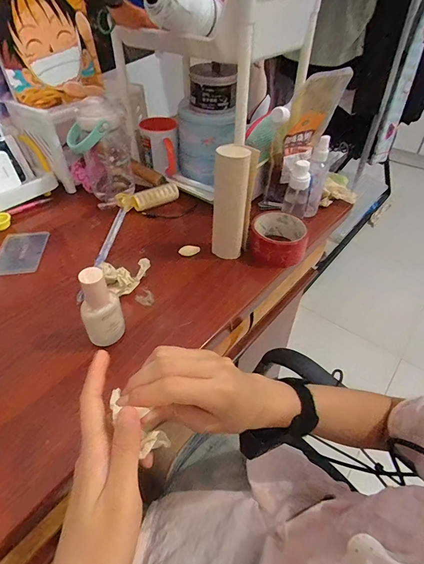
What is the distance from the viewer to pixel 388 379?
1240 mm

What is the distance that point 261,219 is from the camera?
54.7 cm

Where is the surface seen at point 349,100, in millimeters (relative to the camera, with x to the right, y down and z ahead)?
(431, -570, 1042)

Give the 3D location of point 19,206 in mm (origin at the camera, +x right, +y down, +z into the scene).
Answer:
(-359, -140, 618)

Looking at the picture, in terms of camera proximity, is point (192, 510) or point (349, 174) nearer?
point (192, 510)

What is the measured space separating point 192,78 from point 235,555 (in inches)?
27.66

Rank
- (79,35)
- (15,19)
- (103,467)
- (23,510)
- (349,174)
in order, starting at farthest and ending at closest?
(349,174) → (79,35) → (15,19) → (23,510) → (103,467)

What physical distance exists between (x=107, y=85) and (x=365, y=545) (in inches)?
34.63

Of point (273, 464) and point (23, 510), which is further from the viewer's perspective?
point (273, 464)

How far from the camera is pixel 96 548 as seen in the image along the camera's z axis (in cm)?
19.0

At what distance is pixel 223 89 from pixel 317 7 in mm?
180

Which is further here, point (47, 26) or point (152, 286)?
point (47, 26)

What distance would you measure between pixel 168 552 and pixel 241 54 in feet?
2.096

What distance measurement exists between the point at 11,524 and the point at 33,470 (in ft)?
0.136

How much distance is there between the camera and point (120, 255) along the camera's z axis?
0.515 metres

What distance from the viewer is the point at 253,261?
0.519 metres

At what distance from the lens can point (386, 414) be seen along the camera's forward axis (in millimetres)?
400

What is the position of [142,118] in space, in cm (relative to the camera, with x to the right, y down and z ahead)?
(-15.4, -36.5, 73.7)

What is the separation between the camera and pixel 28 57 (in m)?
0.614

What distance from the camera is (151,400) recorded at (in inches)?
8.99

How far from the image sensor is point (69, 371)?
0.381 m

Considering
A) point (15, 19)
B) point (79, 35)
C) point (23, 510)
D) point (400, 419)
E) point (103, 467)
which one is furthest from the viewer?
point (79, 35)

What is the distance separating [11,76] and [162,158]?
30.3cm
